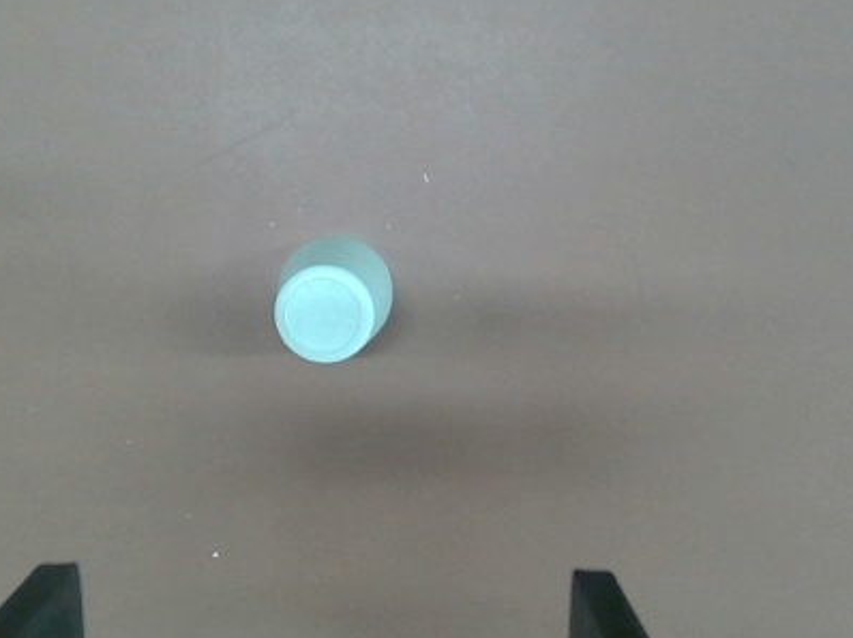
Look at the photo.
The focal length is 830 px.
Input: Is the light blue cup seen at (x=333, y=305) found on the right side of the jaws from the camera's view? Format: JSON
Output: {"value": false}
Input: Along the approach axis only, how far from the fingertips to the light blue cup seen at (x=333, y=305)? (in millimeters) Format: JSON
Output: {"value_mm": 307}
